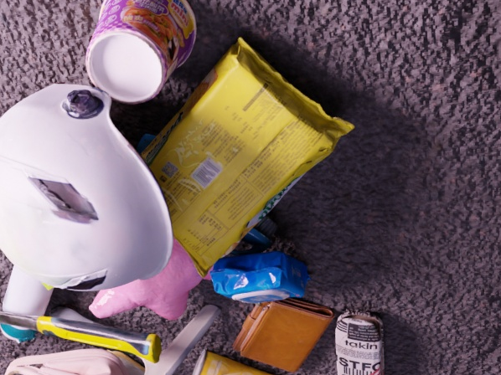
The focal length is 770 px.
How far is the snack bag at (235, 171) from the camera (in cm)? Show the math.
Endpoints: (305, 95), (176, 242)
Physical span ~ 21.8 cm
Span in the image = sqrt((305 - 176)**2 + (242 - 95)**2) = 196 px
Distance = focal length * physical span / span in the image = 770 * 21.8 / 196 = 85.6 cm
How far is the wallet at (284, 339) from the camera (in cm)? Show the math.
Endpoints: (245, 318), (316, 342)
Physical span ~ 10.7 cm
Span in the image = sqrt((316 - 245)**2 + (342 - 318)**2) = 75 px
Distance = focal length * physical span / span in the image = 770 * 10.7 / 75 = 109.9 cm
